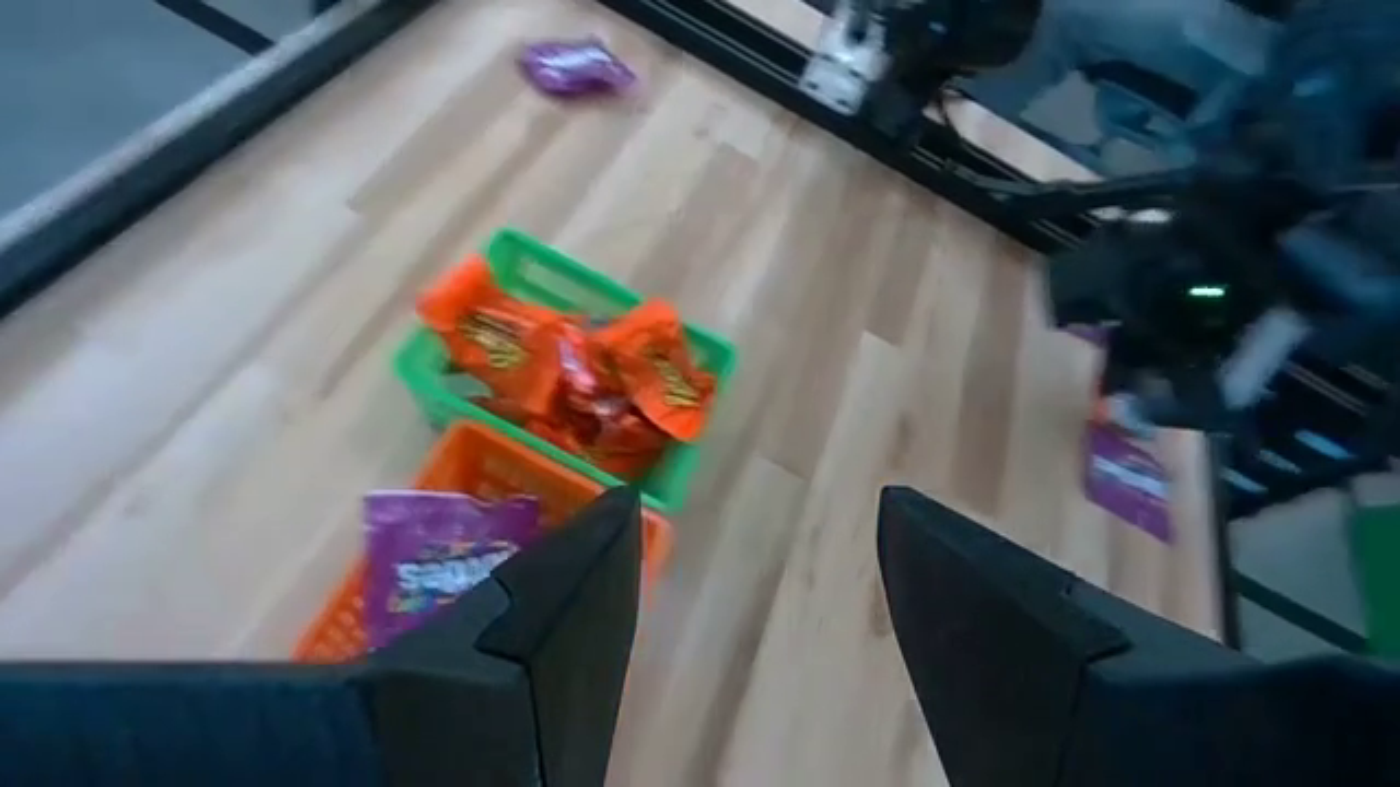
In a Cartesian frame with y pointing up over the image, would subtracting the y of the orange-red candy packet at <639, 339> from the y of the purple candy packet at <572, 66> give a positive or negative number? Positive
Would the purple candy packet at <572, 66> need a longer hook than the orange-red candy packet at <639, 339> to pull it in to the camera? Yes
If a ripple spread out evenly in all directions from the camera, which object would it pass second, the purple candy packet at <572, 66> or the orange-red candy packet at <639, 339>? The purple candy packet
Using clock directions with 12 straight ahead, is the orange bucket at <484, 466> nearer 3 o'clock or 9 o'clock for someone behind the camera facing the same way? 9 o'clock
